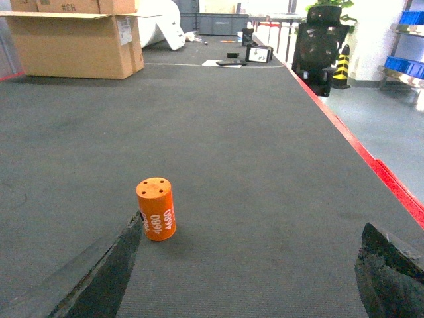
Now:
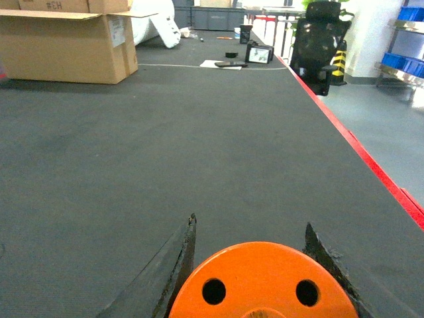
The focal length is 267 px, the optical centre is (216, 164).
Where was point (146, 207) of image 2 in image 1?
[146, 170]
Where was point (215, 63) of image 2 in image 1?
[217, 62]
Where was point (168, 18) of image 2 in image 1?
[173, 23]
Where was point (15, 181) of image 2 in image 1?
[34, 151]
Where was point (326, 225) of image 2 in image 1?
[303, 185]
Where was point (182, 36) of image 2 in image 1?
[187, 40]
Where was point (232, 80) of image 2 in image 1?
[232, 76]
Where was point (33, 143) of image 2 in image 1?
[48, 124]
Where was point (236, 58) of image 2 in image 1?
[237, 58]
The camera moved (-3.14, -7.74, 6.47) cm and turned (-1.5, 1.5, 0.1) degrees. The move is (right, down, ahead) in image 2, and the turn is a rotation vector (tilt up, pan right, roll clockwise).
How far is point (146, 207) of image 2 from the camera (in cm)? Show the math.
Same point in image 1: (146, 170)
Lens distortion: small
Corrected for the turn = (146, 170) rotated by (1.5, -1.5, -0.1) degrees = (138, 163)
Parallax in y = 163 − 207 = -44 px
Pixels from centre = 163 − 164 = -1 px
Depth = (focal length × move down − pixels from centre × move ahead) ÷ parallax = (267 × (-7.74) − (-1) × 6.47) ÷ (-44) = (-2066.58 − (-6.47)) ÷ (-44) = -2060.11 ÷ (-44) = 46.8 cm
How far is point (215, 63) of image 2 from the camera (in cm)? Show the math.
Same point in image 1: (217, 62)
Lens distortion: small
Corrected for the turn = (217, 62) rotated by (1.5, -1.5, -0.1) degrees = (210, 54)
Parallax in y = 54 − 63 = -9 px, too small to triangulate
Estimated depth ≈ 141.1 cm
